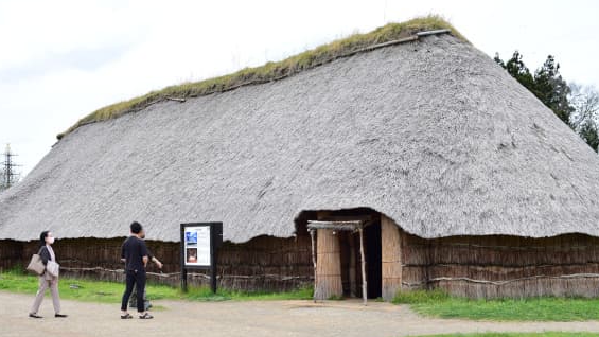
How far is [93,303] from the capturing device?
1835 centimetres

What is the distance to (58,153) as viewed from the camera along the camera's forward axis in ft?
124

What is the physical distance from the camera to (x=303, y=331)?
12252mm

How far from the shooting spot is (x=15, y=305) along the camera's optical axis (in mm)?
17633

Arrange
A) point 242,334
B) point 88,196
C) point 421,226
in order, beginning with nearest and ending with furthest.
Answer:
point 242,334, point 421,226, point 88,196

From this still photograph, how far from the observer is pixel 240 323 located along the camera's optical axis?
1338 cm

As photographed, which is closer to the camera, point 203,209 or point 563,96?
point 203,209

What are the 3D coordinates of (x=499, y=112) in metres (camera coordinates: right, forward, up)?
(4.75, 19.36, 1.32)

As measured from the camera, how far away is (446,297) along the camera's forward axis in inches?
665

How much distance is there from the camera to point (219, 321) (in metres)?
13.8

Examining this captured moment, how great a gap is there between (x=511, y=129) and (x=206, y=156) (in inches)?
385

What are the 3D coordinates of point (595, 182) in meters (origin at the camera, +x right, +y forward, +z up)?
(7.02, 19.40, -0.34)

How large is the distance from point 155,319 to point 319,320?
9.36 feet

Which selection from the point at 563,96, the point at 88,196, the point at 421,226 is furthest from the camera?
the point at 563,96

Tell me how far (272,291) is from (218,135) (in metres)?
7.24

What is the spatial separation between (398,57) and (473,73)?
2.27 meters

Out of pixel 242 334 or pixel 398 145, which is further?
pixel 398 145

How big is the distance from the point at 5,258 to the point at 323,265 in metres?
19.6

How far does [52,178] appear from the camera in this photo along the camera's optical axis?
33995 millimetres

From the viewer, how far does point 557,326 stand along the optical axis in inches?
499

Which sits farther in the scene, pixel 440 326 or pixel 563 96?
pixel 563 96

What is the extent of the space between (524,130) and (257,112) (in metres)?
8.89

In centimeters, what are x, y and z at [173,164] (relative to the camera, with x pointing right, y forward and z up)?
(-404, 2618, 12)
